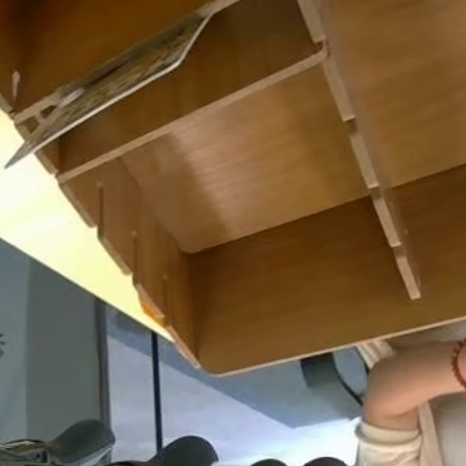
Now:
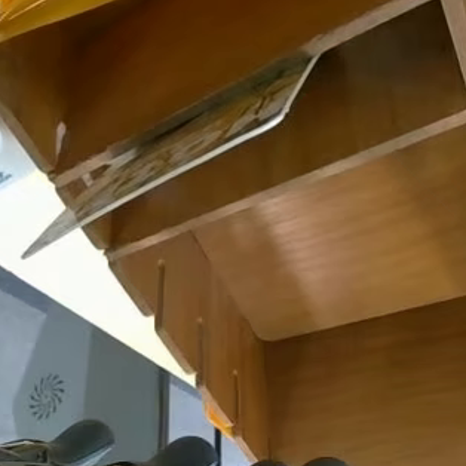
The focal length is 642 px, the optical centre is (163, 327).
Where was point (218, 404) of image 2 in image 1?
[152, 299]
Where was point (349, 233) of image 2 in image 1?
[248, 158]
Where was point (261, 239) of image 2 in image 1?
[180, 165]
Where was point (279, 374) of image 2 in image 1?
[200, 279]
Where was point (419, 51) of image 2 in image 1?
[286, 11]
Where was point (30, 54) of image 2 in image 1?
out of view
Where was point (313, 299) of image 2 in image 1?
[224, 214]
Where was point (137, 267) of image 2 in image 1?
[81, 188]
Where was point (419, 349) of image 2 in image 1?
[308, 250]
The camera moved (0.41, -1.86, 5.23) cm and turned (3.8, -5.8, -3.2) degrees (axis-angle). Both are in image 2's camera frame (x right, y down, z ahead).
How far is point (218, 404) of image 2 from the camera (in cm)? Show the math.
Same point in image 1: (152, 299)
Lens distortion: small
Without the rotation = (152, 299) rotated by (-3.8, 5.8, 3.2) degrees = (217, 343)
Shift in y = 343 - 404 = -61 px
Pixels from centre = 343 - 327 = 16 px
Depth = (focal length * move down - pixels from centre * move ahead) / shift = (642 * (-1.86) - 16 * 5.23) / (-61) = (-1194.12 - 83.68) / (-61) = -1277.8 / (-61) = 20.9 cm
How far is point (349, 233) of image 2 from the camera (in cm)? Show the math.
Same point in image 1: (248, 158)
Lens distortion: small
Without the rotation = (248, 158) rotated by (-3.8, 5.8, 3.2) degrees = (322, 207)
Shift in x = 322 - 349 = -27 px
Pixels from centre = 322 - 163 = 159 px
Depth = (focal length * move right - pixels from centre * move ahead) / shift = (642 * 0.41 - 159 * 5.23) / (-27) = (263.22 - 831.57) / (-27) = -568.35 / (-27) = 21.1 cm
